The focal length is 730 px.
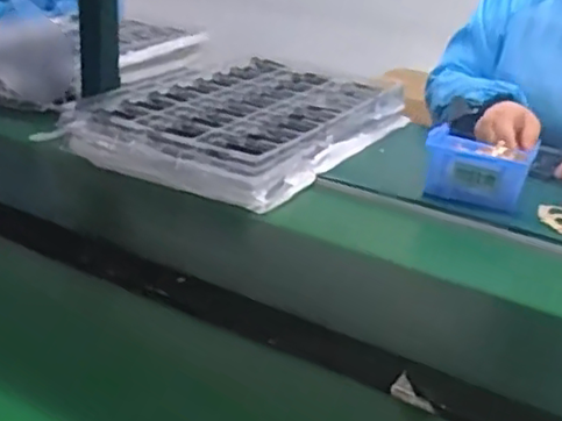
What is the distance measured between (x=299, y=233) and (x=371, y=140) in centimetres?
29.6

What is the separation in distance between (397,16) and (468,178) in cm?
94.1

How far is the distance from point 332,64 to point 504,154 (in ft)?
2.876

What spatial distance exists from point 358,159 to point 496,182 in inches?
7.76

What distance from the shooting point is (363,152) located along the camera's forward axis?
1.009 m

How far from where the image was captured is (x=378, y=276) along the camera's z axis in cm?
82.2

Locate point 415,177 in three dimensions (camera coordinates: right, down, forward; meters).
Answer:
(0.175, -0.043, 0.958)

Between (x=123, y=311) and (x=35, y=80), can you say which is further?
(x=35, y=80)

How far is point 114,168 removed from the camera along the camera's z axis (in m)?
0.926

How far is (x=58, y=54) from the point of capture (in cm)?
112.0

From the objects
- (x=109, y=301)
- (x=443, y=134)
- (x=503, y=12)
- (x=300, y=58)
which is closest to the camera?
(x=109, y=301)

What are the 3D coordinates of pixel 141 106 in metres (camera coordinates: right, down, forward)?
(-0.190, -0.142, 0.993)

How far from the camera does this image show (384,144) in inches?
41.68

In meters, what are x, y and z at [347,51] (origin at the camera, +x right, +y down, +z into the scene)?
(0.154, -0.368, 1.709)

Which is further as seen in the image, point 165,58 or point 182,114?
point 165,58

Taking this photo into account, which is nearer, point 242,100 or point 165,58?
point 242,100

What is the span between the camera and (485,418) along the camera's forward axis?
542mm

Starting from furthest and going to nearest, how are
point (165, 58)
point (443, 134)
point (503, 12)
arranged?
1. point (165, 58)
2. point (503, 12)
3. point (443, 134)

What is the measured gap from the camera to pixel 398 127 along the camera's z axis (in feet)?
3.786

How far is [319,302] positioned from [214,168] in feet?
0.657

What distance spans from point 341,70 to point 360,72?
46 mm

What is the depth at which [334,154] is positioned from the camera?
973 mm

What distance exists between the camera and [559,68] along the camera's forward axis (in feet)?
3.658
